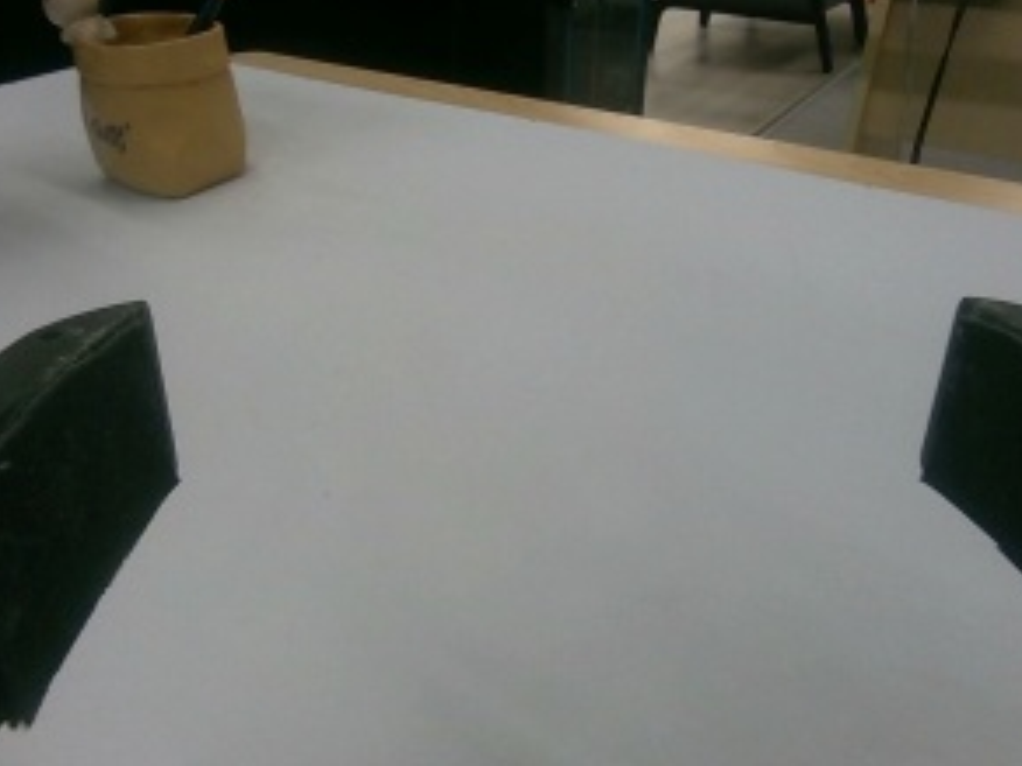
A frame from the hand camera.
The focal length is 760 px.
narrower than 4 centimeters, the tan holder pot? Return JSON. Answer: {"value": false}
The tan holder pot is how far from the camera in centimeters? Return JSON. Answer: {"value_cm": 36.5}
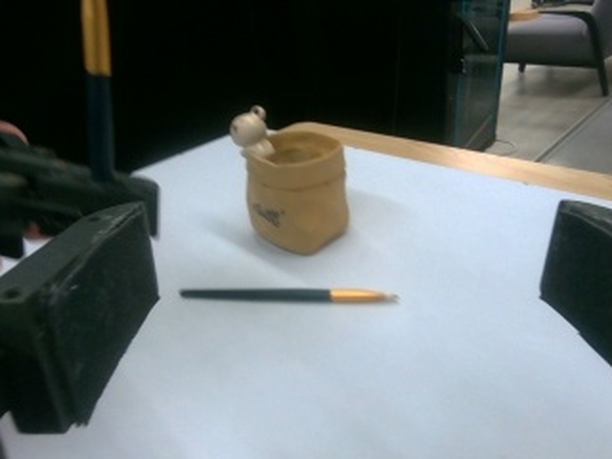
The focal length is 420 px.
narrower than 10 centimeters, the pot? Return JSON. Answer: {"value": true}
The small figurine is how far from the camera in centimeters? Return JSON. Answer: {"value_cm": 30.1}
